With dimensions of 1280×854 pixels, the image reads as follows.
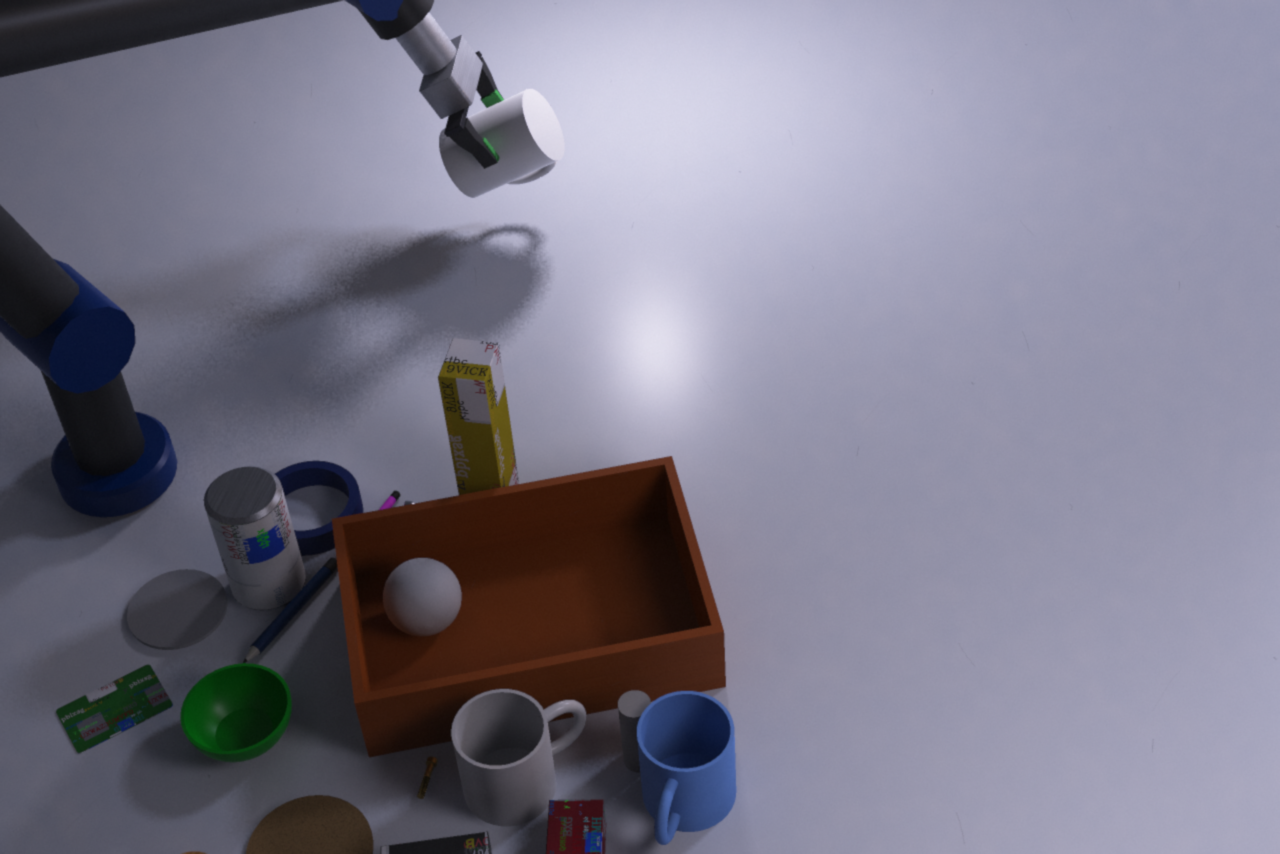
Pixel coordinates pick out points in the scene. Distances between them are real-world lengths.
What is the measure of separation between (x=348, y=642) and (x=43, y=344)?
366 millimetres

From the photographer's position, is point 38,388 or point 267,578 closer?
point 267,578

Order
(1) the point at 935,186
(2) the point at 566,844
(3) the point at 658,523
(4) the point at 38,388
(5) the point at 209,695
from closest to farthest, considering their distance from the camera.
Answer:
(2) the point at 566,844 → (5) the point at 209,695 → (3) the point at 658,523 → (4) the point at 38,388 → (1) the point at 935,186

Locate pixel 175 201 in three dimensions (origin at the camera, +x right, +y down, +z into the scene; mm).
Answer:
(-504, -245, 2108)

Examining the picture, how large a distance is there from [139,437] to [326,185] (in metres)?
0.442

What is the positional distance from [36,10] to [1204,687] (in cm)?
108.1

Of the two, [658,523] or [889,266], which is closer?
[658,523]

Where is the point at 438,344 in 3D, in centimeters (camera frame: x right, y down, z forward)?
(-20.0, -8.2, 192.8)

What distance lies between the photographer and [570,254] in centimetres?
201.2

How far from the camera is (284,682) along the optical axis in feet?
5.252

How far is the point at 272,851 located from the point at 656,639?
1.132ft

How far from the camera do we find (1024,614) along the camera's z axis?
5.434 ft

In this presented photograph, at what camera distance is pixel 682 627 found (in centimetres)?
166.2

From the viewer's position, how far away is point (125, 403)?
1748 mm

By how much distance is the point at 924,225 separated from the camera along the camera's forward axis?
2.015 meters

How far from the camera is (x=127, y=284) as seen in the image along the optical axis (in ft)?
6.615

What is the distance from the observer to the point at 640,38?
2273 mm
